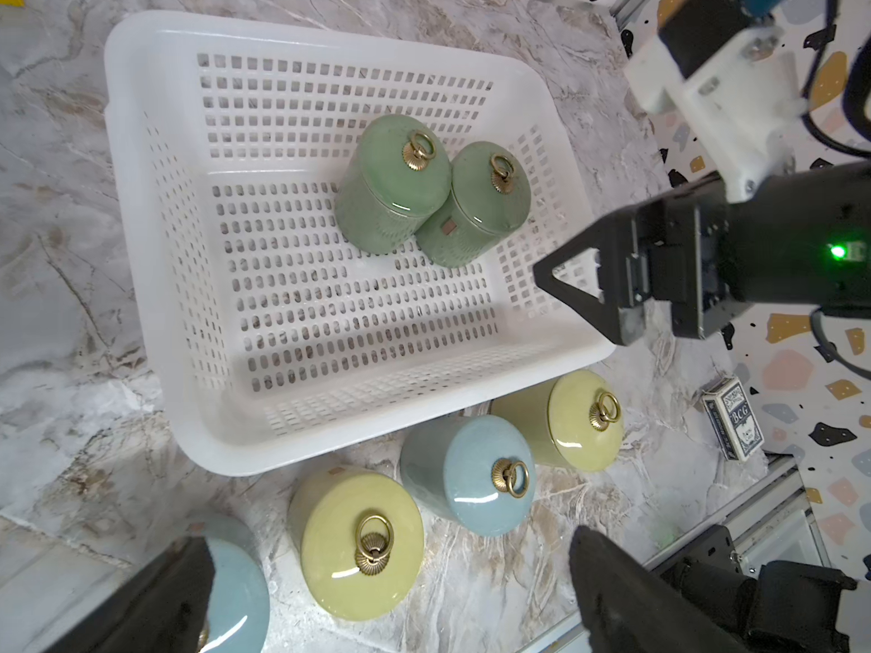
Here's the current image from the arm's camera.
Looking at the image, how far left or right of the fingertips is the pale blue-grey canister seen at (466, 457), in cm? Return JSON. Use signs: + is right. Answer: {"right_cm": 5.2}
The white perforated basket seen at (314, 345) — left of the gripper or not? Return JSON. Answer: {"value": true}
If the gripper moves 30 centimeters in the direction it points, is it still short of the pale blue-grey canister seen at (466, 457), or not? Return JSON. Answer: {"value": false}
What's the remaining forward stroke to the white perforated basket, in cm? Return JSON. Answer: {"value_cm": 22.3}
